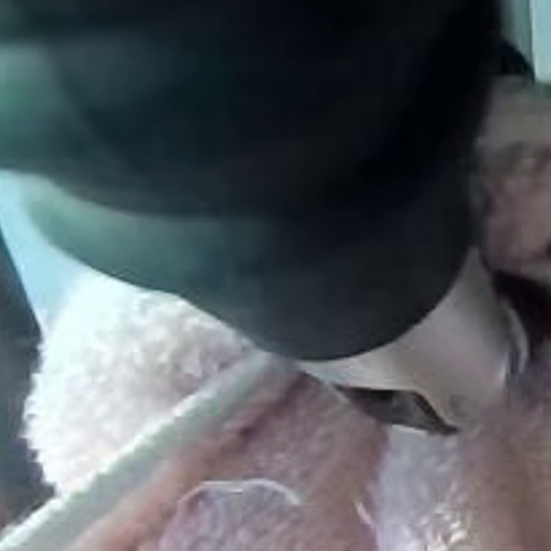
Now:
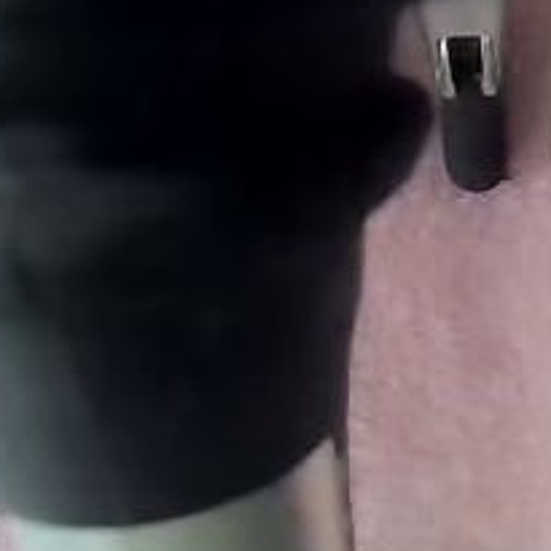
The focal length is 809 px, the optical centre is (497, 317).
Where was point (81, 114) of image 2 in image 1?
on the gripper
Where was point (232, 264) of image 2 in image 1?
on the gripper
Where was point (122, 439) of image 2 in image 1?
on the gripper
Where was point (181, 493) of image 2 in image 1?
on the gripper
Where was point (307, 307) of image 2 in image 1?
on the gripper
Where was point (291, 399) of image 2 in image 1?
on the gripper
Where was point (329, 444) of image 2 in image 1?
on the gripper
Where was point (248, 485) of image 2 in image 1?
on the gripper
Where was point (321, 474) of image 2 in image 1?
on the gripper
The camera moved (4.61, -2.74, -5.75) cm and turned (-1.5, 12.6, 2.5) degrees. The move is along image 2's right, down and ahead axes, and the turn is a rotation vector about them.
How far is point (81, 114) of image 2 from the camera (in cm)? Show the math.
Match in image 1: it moves with the camera, so can't triangulate
Estimated depth ≈ 4.3 cm
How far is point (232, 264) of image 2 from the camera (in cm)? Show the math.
Match in image 1: it moves with the camera, so can't triangulate
Estimated depth ≈ 5.0 cm
